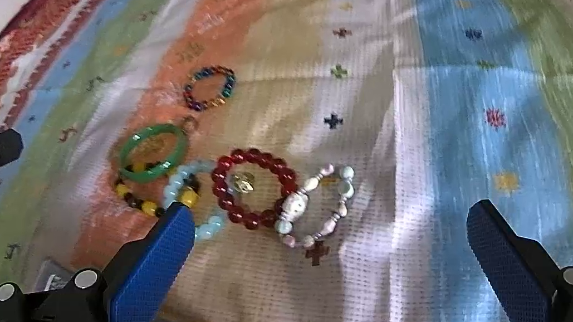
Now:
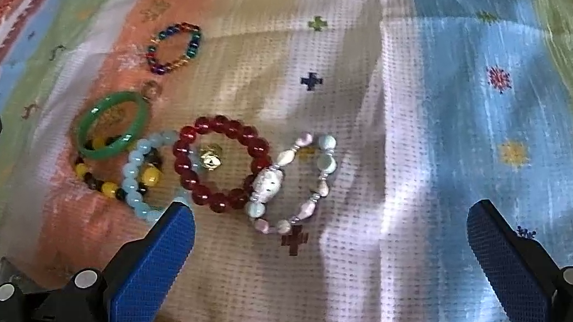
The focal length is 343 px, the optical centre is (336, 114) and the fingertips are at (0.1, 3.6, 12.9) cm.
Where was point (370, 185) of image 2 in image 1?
[382, 207]
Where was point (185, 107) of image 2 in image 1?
[221, 141]
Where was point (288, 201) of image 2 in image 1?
[312, 221]
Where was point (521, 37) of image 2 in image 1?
[516, 81]
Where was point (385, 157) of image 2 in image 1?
[395, 184]
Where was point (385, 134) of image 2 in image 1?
[396, 165]
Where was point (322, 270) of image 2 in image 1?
[341, 276]
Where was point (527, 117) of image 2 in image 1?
[519, 150]
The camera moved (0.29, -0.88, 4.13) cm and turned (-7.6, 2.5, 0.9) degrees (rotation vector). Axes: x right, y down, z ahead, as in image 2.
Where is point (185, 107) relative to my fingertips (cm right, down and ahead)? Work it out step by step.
In image 1: (221, 141)
Lens distortion: too large to triangulate
Estimated depth ≈ 25.5 cm
Right of the camera ≈ -12.0 cm
Down from the camera ≈ -0.5 cm
From the fingertips = (right, down, depth) - fingertips = (-12.0, -0.5, 25.5) - (0.1, 3.6, 12.9) = (-12.1, -4.1, 12.6) cm
Would the fingertips close on that exact spot? no
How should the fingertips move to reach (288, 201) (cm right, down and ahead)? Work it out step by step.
In image 1: (312, 221)
Lens distortion: small
Without the rotation = (312, 221) rotated by (7.6, -2.5, -0.9) degrees = (299, 174)
Disparity in y = 174 - 201 = -27 px
Pixels from centre = 174 - 114 = 60 px
Depth = (focal length * move down - pixels from centre * move ahead) / disparity = (343 * (-0.88) - 60 * 4.13) / (-27) = (-301.84 - 247.8) / (-27) = -549.64 / (-27) = 20.4 cm
Right of the camera ≈ -3.0 cm
Down from the camera ≈ 5.3 cm
From the fingertips = (right, down, depth) - fingertips = (-3.0, 5.3, 20.4) - (0.1, 3.6, 12.9) = (-3.1, 1.7, 7.5) cm
Would the fingertips close on that exact spot? no
